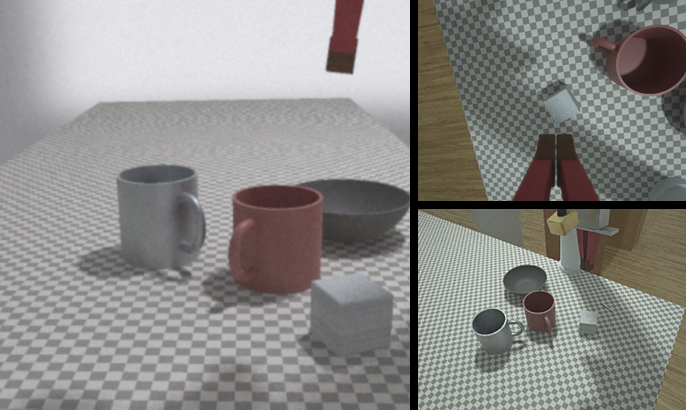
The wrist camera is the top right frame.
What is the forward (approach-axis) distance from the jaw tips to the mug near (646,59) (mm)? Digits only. 190
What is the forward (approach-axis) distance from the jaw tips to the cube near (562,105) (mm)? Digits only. 160
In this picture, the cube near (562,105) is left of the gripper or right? right
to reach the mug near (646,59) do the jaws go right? yes
